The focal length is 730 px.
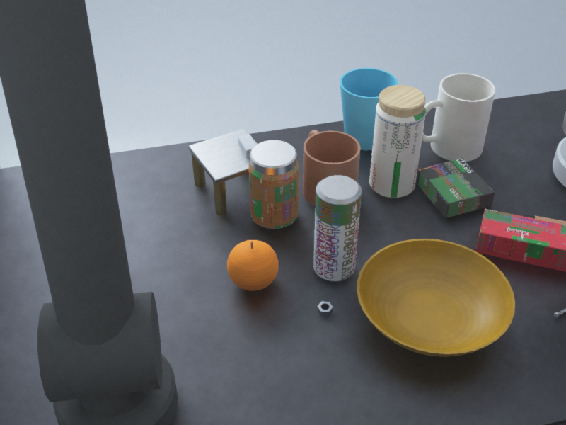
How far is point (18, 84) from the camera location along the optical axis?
21.53 inches

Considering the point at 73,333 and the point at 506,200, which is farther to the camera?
the point at 506,200

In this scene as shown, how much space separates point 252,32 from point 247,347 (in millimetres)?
2061

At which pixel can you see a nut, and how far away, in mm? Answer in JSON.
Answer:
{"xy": [325, 312], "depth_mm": 869}

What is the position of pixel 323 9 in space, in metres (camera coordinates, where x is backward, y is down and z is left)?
(-2.868, -0.796, -0.160)

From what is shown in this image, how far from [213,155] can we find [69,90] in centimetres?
46.1

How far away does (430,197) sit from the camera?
103.5cm

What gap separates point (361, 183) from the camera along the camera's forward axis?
106.6 centimetres

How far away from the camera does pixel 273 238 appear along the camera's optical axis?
3.211ft

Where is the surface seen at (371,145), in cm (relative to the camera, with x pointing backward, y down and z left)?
(-112.3, -10.3, -13.7)

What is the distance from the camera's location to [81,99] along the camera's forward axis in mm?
564

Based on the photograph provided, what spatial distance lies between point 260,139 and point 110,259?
1.806 ft

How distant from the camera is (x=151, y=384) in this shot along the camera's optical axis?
2.266 feet

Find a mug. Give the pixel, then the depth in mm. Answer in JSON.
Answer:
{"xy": [330, 152], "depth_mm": 1051}

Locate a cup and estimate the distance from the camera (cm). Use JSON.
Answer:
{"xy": [363, 106], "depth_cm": 106.6}

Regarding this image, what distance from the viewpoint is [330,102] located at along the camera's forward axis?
2357 millimetres

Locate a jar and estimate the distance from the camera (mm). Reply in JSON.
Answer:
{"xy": [397, 140], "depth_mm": 970}

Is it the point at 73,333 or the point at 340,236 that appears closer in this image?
the point at 73,333

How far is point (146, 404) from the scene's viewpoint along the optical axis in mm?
741

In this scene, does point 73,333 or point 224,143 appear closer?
point 73,333

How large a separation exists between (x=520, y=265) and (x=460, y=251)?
0.093 m
